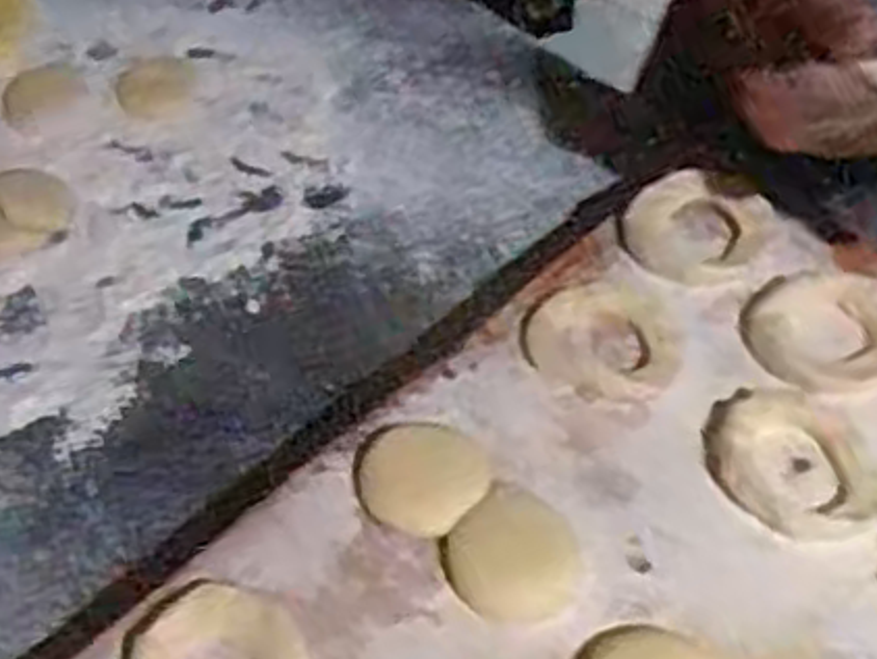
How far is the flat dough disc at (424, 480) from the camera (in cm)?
54.7
